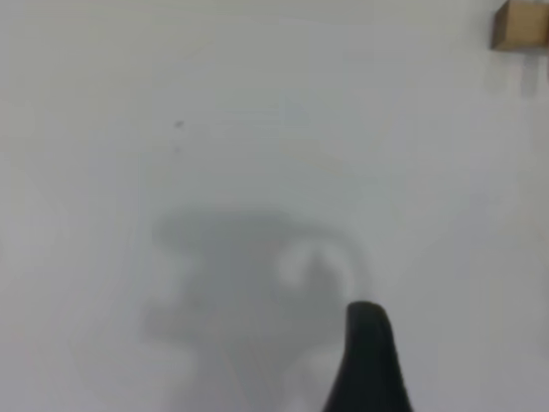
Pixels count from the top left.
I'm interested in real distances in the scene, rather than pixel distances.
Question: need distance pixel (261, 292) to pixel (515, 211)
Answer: About 201 millimetres.

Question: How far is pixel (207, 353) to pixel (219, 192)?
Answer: About 121 millimetres.

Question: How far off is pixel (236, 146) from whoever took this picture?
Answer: About 467 millimetres.

